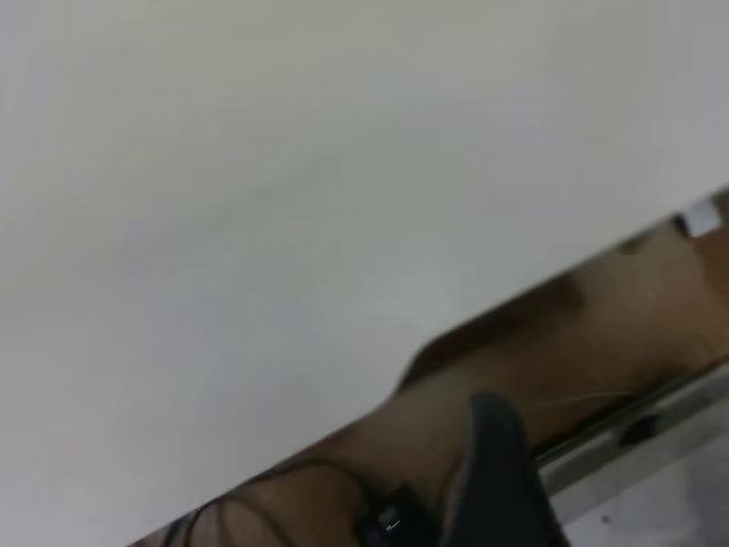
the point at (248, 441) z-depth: 19.0 inches
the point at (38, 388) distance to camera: 19.2 inches
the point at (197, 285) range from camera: 19.7 inches
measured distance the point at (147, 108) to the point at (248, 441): 10.1 inches
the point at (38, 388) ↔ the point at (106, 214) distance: 5.1 inches
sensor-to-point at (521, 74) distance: 20.6 inches
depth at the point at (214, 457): 18.9 inches
